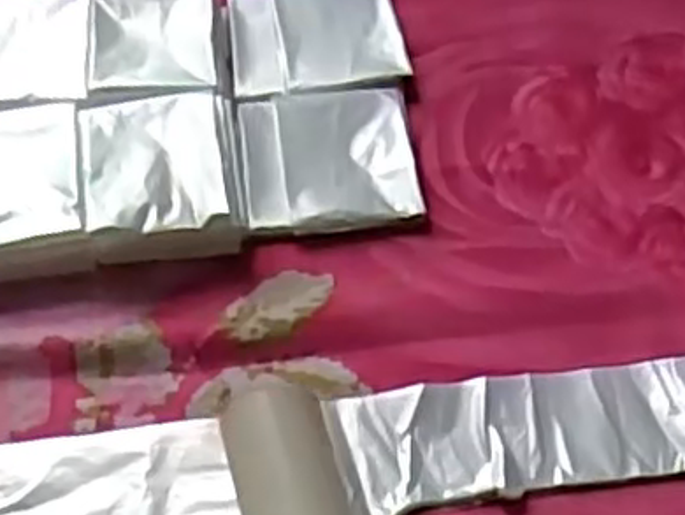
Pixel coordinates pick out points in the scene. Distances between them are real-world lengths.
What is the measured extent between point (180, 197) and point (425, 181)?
114 mm

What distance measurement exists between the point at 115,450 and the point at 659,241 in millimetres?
252

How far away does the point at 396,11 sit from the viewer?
592 mm

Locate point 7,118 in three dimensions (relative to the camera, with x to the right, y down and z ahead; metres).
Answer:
(-0.154, -0.064, 0.530)

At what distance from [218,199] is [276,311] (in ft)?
0.185

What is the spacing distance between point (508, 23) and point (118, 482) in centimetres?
31.3

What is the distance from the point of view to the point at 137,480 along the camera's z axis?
1.437 ft

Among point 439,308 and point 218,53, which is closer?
point 439,308

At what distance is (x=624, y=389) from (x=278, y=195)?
7.01 inches

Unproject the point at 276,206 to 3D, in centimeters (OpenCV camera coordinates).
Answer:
(-3.0, -2.3, 51.7)

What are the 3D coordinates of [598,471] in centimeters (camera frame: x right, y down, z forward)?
(9.8, 8.2, 43.0)

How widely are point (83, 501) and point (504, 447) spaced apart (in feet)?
0.538

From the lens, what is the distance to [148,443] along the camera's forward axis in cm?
45.0

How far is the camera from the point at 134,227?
0.494m

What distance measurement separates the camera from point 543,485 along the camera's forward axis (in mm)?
427

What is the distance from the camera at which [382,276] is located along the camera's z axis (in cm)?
49.8

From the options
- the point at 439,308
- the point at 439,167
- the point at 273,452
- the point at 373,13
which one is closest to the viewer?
the point at 273,452

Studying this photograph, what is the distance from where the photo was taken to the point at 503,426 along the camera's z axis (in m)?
0.443

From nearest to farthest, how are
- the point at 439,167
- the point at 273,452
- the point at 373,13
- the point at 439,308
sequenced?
1. the point at 273,452
2. the point at 439,308
3. the point at 439,167
4. the point at 373,13

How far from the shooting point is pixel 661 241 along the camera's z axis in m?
0.501

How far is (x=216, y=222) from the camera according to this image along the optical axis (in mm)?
495

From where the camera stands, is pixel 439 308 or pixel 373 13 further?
pixel 373 13

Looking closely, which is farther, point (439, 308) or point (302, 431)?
point (439, 308)
